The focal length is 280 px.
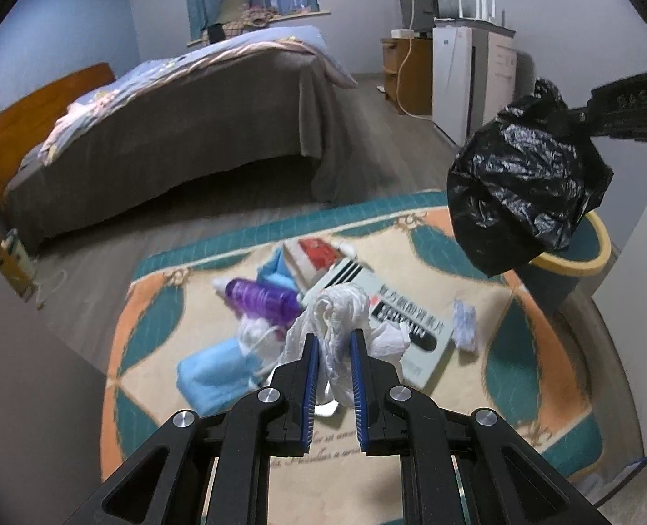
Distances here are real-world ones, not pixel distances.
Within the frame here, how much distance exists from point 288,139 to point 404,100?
1.068m

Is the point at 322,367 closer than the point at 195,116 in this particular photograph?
Yes

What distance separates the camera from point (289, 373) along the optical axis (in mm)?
86

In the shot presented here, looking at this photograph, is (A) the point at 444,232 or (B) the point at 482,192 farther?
(A) the point at 444,232

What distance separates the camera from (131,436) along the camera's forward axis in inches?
7.82

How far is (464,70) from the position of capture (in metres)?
0.760

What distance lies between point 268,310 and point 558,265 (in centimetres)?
33.4

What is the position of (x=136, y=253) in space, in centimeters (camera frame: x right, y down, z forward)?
(-65.3, -3.6, 81.9)

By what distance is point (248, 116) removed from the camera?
719mm

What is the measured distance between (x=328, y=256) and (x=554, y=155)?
0.233 meters

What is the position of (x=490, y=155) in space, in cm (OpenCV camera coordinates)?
(12.9, -8.5, 17.9)

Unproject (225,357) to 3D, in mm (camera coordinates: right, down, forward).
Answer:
(-85, 81, 221)

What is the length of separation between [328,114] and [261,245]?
0.540 metres

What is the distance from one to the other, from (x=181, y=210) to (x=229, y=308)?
80.2 cm

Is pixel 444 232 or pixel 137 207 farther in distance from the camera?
pixel 137 207

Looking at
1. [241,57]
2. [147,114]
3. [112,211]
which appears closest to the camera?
[241,57]

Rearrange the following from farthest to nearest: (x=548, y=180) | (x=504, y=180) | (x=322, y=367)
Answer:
(x=504, y=180) > (x=548, y=180) > (x=322, y=367)

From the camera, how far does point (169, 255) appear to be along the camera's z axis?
0.382 metres

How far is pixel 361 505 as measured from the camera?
152 millimetres

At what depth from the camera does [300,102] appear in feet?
2.188

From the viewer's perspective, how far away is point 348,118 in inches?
58.71

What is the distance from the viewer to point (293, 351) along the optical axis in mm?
125

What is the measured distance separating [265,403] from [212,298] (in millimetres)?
282
